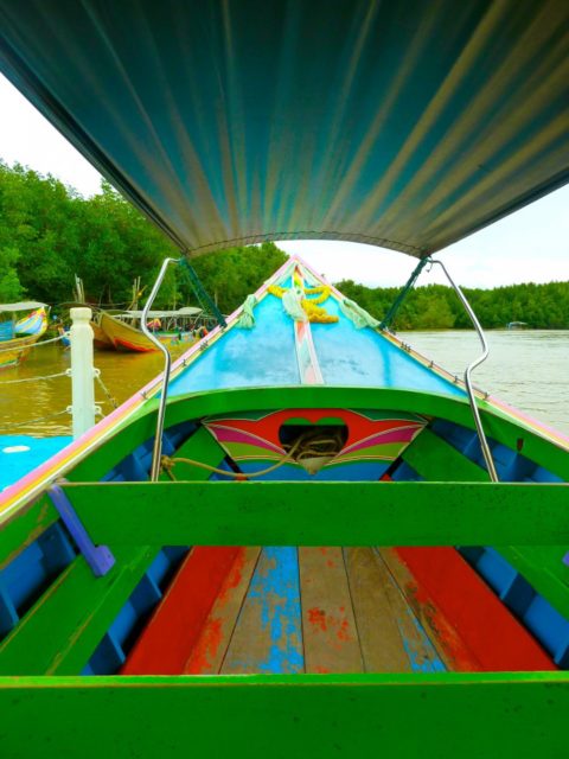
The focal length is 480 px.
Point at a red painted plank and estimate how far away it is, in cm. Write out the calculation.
Location: (474, 611)
Edges: (413, 548), (532, 670)
Size in pixels = √((532 - 413)² + (670 - 548)²) = 170 px
True size ≈ 50.9 cm
Distance = focal length × true size / size in pixels = 480 × 50.9 / 170 = 143.7 cm
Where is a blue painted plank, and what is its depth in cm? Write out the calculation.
Location: (269, 619)
Edges: (259, 671), (283, 548)
Size in pixels = √((283 - 259)² + (671 - 548)²) = 125 px
True size ≈ 40.0 cm
Distance = focal length × true size / size in pixels = 480 × 40.0 / 125 = 153.6 cm
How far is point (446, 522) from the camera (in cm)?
96.6
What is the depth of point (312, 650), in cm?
143.1
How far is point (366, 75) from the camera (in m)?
1.182
